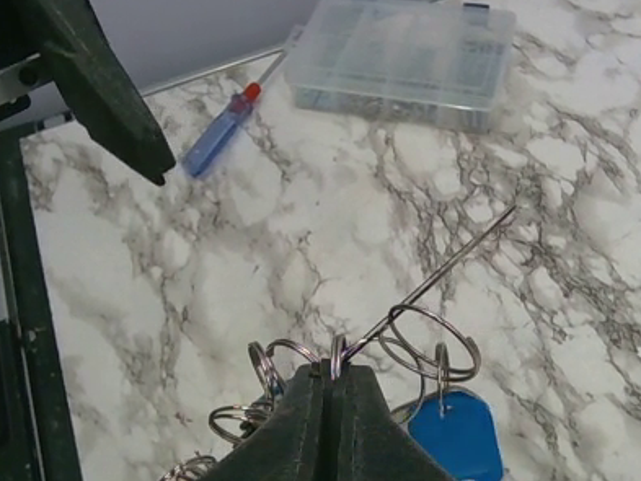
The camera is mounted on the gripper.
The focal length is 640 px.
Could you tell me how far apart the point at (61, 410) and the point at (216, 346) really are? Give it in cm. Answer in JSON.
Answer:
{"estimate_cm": 12.2}
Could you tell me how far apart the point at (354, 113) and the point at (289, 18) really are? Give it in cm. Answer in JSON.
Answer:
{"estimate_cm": 19.0}
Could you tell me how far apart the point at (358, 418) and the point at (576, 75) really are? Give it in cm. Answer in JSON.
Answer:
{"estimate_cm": 61.7}
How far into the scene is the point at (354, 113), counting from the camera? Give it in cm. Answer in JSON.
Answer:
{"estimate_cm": 63.2}
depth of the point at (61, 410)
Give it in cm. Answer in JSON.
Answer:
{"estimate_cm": 47.9}
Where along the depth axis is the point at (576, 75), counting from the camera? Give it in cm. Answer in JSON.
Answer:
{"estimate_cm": 63.2}
